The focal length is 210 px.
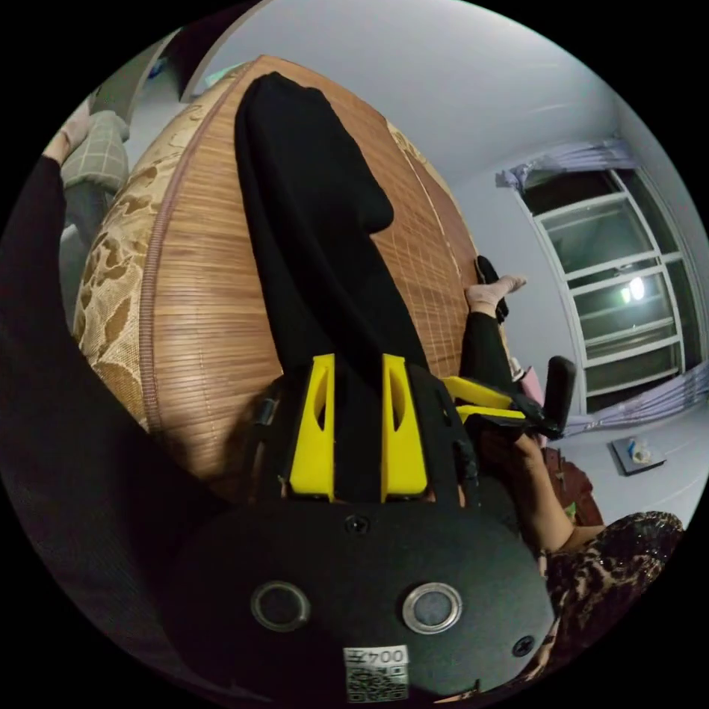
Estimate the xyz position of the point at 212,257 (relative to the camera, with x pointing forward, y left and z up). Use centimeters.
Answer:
(16.7, 13.9, 9.6)

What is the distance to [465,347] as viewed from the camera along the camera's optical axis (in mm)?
576

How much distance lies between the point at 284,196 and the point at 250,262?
0.088m

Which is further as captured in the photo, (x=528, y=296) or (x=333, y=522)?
(x=528, y=296)

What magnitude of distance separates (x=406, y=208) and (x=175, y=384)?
2.142 ft

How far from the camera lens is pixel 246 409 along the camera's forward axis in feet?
0.557

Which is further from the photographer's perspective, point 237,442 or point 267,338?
point 267,338

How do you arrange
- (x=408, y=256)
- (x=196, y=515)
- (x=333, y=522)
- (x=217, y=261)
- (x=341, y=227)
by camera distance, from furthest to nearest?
(x=408, y=256), (x=341, y=227), (x=217, y=261), (x=196, y=515), (x=333, y=522)

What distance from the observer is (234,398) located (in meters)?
0.165

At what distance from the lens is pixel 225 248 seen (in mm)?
177

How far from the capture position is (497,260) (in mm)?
1516

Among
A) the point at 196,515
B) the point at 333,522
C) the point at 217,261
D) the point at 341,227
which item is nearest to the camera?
the point at 333,522

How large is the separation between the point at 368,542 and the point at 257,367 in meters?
0.176

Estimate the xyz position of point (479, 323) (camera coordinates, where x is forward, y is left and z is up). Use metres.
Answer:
(0.611, -0.405, 0.102)

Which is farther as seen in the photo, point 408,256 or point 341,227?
point 408,256

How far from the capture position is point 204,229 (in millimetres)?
161

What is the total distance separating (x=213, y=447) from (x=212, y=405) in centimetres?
3.5

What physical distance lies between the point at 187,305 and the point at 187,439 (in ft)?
0.367

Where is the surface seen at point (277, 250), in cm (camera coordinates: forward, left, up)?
(20.8, 8.5, 11.5)

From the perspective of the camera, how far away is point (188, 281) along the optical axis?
5.87 inches

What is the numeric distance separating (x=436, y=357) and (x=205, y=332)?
0.427m

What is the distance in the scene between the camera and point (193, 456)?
0.420 ft

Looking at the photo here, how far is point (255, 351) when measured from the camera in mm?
186
